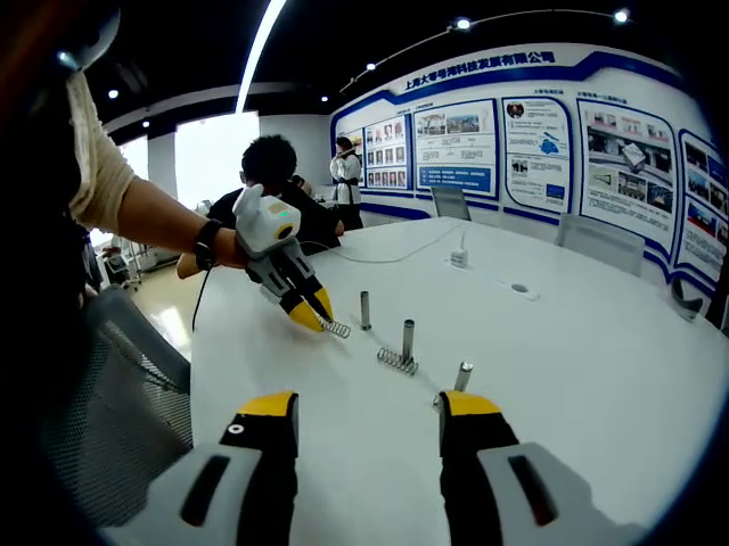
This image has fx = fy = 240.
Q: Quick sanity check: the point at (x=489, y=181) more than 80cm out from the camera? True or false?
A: true
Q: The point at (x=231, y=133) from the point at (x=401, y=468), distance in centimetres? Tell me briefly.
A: Somewhere around 480.6cm.
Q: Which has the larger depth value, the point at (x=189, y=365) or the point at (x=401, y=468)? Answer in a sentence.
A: The point at (x=189, y=365) lies farther out.
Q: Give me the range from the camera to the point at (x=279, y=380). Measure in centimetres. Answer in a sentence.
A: The depth is 25.2cm.
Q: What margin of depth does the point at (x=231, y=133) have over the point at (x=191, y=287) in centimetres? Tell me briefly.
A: 89.6cm behind.
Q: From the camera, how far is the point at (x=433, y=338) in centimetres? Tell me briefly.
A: About 31.9cm from the camera.
